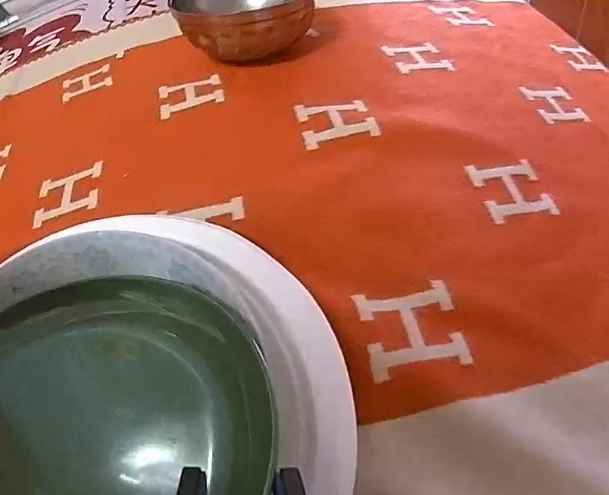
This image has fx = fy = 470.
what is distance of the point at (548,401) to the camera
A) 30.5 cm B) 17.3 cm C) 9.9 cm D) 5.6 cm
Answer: B
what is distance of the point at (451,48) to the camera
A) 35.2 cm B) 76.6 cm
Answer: A
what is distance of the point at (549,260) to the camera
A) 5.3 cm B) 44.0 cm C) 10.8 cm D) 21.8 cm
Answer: D
